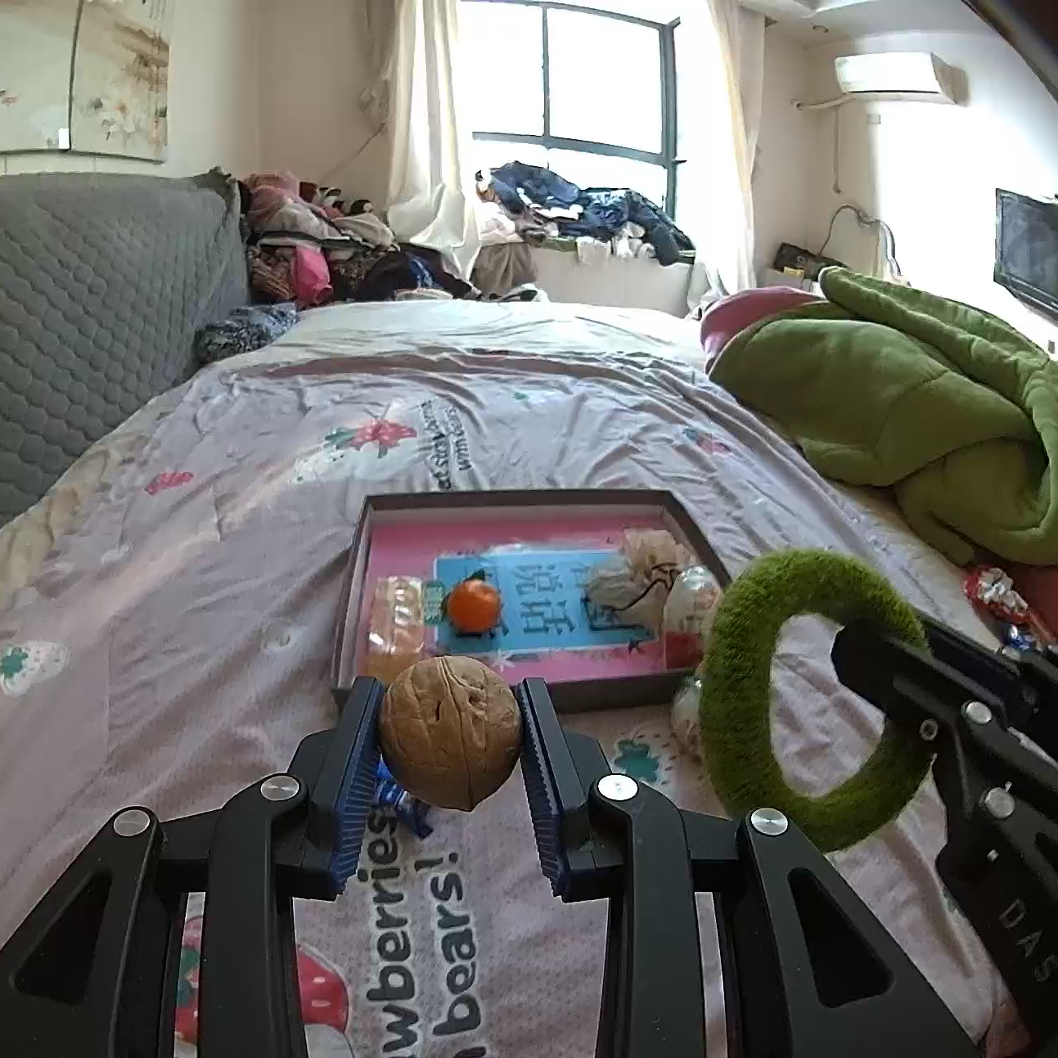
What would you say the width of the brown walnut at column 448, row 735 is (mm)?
32 millimeters
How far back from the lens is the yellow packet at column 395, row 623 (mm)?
342 millimeters
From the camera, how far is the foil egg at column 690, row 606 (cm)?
30.8 centimeters
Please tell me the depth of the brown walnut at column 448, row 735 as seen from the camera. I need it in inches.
3.8 inches
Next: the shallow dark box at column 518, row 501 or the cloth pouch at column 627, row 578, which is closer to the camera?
The cloth pouch
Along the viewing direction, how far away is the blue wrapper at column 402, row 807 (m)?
0.240 meters
